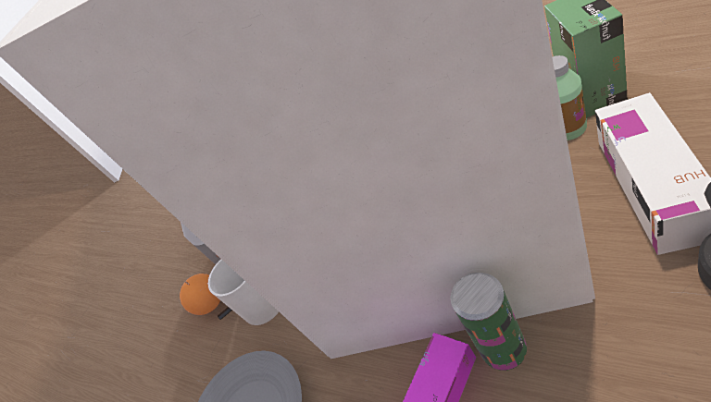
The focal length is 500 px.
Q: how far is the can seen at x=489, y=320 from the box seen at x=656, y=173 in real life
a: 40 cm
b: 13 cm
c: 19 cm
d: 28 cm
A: d
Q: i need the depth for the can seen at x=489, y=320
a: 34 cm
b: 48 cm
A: b
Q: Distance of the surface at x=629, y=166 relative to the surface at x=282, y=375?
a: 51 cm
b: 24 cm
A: a
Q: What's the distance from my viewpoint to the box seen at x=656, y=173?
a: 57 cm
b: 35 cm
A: a
